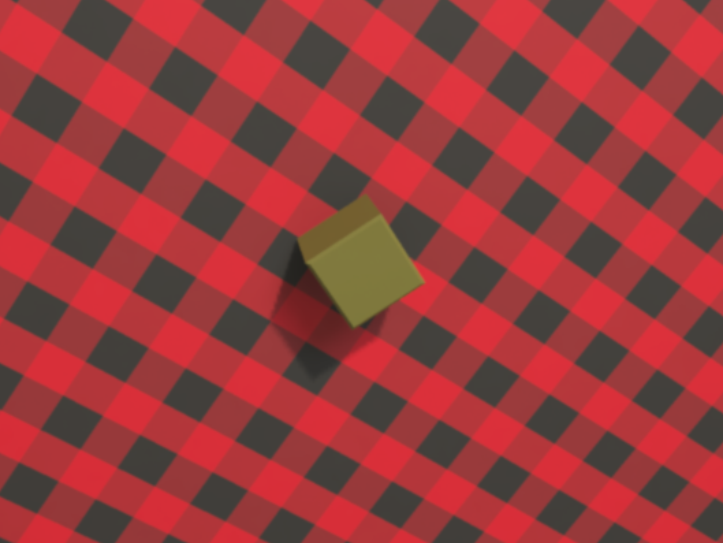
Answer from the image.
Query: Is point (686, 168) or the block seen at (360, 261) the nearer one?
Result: The block seen at (360, 261), I think.
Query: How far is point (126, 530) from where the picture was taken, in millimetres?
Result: The camera is 246 mm from point (126, 530).
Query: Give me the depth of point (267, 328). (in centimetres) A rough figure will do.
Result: Roughly 23 cm from the viewpoint.
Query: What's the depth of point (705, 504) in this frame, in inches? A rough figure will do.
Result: Estimated at 11 in.
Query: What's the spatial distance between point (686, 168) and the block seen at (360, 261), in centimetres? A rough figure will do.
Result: Somewhere around 10 cm.
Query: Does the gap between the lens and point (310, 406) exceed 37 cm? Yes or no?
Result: No.
